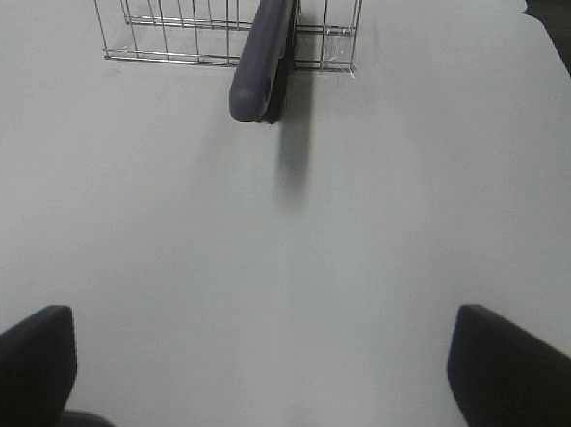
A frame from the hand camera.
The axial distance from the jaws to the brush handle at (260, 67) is 26 centimeters.
